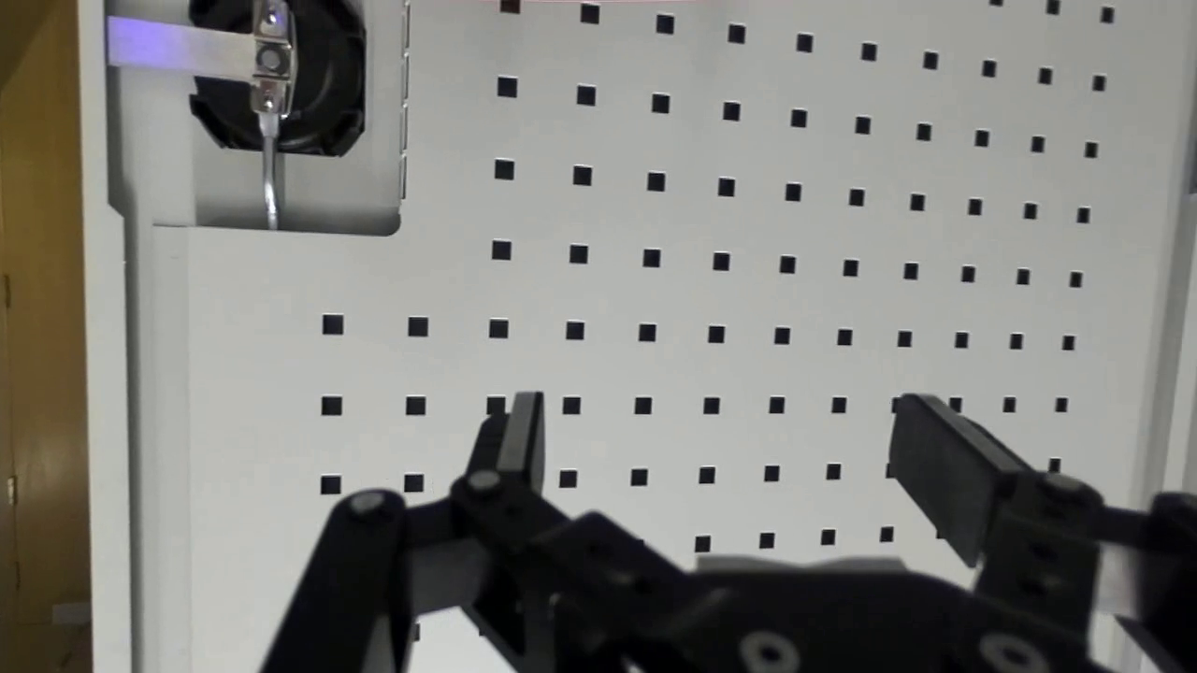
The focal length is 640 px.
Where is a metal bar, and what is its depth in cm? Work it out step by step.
Location: (201, 52)
Edges: (108, 40), (254, 57)
Size in the image = sqrt((254 - 108)^2 + (57 - 40)^2) = 147 px
Real size: about 5.9 cm
Distance = focal length * real size / size in the image = 640 * 5.9 / 147 = 25.7 cm
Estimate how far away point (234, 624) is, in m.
0.31
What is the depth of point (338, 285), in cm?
30.0
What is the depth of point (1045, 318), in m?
0.40
